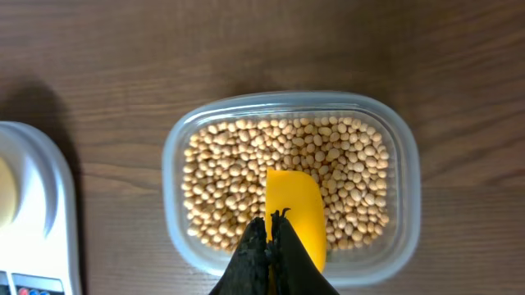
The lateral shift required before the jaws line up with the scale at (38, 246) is twenty-three centimetres left.
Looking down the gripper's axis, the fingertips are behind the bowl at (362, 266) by five centimetres.
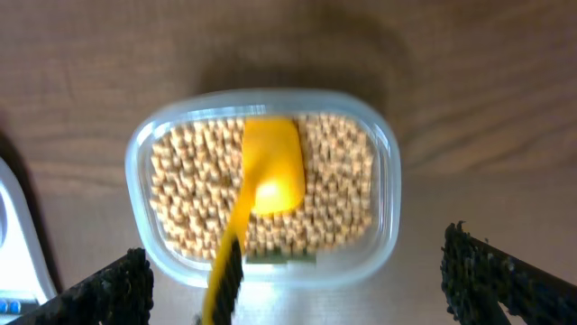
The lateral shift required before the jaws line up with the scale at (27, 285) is twenty-five centimetres left.
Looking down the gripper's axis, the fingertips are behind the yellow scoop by eight centimetres.
